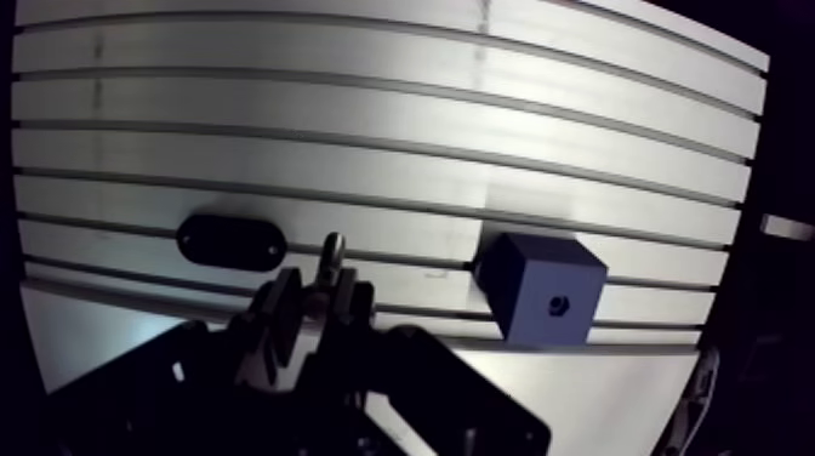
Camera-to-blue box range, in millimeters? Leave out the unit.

354

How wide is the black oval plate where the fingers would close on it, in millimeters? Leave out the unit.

45

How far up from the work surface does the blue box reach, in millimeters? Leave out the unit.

70

